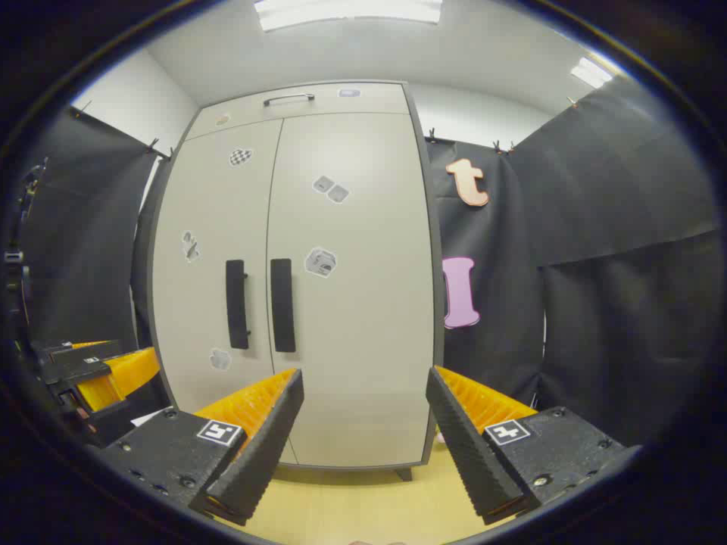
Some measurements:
Prompt: Is the spot at [531, 247] or is the spot at [416, 147] the farther one from the camera?
Response: The spot at [531, 247]

Prompt: Which of the spot at [434, 397] or the spot at [419, 372] is the shorter distance from the camera?
Response: The spot at [434, 397]

Prompt: In this photo, does the spot at [326, 303] lie less than 30 inches from the point the shot was taken from?
Response: Yes

Prompt: From where this photo was taken, how far away is the spot at [162, 268] in inches? No need to be exact.
Response: Approximately 13 inches

Prompt: Camera-to-spot at [326, 152] range in inches? No need to be exact.
Response: Approximately 15 inches

